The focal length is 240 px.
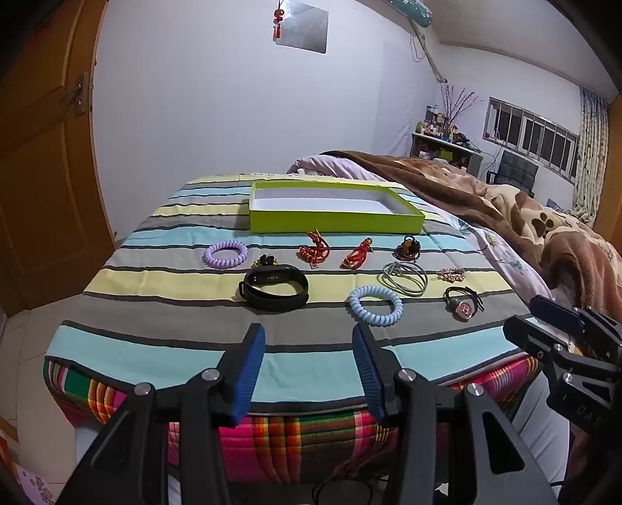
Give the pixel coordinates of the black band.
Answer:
(274, 291)

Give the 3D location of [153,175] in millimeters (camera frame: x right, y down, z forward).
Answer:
(-855, -509, 1063)

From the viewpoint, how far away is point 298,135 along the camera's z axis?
1449 millimetres

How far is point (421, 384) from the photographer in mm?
67

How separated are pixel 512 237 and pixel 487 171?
1.818m

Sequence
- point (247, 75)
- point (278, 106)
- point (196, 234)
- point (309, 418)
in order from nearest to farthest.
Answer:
1. point (309, 418)
2. point (196, 234)
3. point (247, 75)
4. point (278, 106)

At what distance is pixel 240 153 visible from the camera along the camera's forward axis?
1.305 meters

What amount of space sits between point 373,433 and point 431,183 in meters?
0.852

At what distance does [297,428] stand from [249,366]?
0.080 meters

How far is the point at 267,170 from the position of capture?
58.01 inches

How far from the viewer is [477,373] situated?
0.505 feet

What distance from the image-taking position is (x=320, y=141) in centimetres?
156.9

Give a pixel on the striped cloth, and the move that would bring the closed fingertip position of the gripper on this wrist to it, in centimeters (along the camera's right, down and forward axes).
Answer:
(194, 338), offset (-9.2, 2.4, 4.5)

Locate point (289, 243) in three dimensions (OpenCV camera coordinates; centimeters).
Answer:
(-2.3, -3.0, 31.1)

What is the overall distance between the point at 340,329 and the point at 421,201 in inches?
18.15

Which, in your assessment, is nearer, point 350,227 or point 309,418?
point 309,418

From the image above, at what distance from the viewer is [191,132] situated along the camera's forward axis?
3.491 ft

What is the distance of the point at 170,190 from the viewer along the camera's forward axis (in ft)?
3.831

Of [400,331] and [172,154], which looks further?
[172,154]

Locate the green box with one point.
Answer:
(334, 223)
